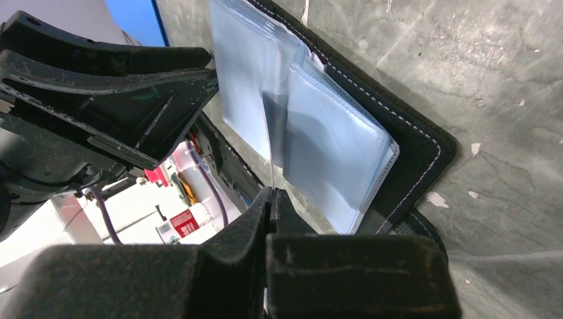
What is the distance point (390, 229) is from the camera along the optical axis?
136 millimetres

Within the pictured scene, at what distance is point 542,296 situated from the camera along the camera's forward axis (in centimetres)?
9.2

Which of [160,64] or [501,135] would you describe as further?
[160,64]

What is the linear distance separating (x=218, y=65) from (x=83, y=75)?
76 millimetres

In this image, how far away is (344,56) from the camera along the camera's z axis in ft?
0.382

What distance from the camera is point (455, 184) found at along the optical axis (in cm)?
10.0

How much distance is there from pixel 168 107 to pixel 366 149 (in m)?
0.146

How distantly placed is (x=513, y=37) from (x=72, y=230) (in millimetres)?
1059

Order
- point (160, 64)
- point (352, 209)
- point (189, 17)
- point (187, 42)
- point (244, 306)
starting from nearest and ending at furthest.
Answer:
point (244, 306) < point (352, 209) < point (160, 64) < point (189, 17) < point (187, 42)

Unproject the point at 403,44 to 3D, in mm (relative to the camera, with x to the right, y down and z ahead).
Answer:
(38, -37, 93)

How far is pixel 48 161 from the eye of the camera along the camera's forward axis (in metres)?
0.183

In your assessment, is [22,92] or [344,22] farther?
[22,92]

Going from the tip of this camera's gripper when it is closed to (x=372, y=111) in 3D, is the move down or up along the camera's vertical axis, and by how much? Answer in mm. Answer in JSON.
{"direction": "up", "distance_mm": 36}

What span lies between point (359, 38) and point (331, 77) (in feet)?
0.057

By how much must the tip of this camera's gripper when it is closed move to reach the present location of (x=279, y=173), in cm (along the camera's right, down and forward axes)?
(0.0, -0.7, 7.8)

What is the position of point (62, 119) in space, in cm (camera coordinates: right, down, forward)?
(-13.5, -2.3, 17.1)

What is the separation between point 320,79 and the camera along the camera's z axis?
116 mm

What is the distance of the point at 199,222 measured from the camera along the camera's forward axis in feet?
2.439

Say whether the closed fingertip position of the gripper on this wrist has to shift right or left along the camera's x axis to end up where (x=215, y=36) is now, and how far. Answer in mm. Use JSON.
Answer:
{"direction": "left", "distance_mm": 36}

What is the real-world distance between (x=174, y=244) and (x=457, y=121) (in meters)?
0.090

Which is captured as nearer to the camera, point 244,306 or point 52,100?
point 244,306

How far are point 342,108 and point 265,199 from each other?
0.049 metres

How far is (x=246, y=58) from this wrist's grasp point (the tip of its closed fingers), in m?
0.073

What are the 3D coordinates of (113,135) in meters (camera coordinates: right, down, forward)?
(-0.110, -0.014, 0.182)

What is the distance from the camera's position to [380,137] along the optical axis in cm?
10.0

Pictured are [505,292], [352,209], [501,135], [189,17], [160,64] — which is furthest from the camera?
[189,17]

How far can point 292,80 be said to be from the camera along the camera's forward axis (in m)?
0.128
